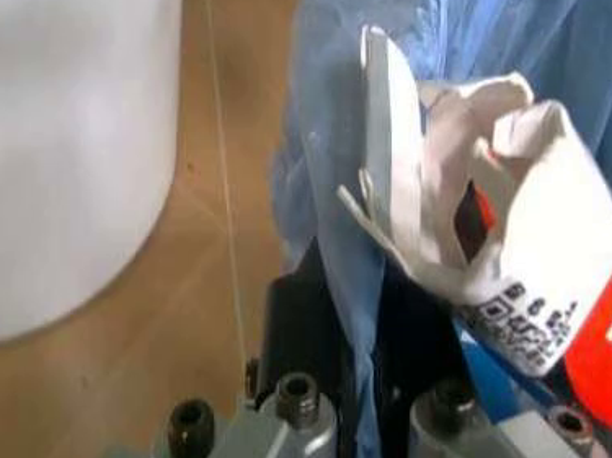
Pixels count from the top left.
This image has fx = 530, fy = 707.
Q: Taking pixel x=359, y=364 as the reference, how far behind it is pixel x=90, y=184 in depth? Round it. Answer in a sentence.
A: Taking pixel x=359, y=364 as the reference, pixel x=90, y=184 is farther away by 25 cm.
Q: Taking pixel x=363, y=330 as the reference, how far behind it is pixel x=596, y=67 in depth? Round it. Answer in a sentence.
A: Taking pixel x=363, y=330 as the reference, pixel x=596, y=67 is farther away by 8 cm.
Q: Taking pixel x=53, y=110 as the reference, how far behind it is pixel x=164, y=72 in depth? Round it. Answer in a sentence.
A: Taking pixel x=53, y=110 as the reference, pixel x=164, y=72 is farther away by 9 cm.
Q: Roughly how far is pixel x=90, y=184 from pixel x=596, y=67 in the actual scene? Round it. Answer in a sentence.
A: Measured point to point, pixel x=90, y=184 and pixel x=596, y=67 are 30 cm apart.
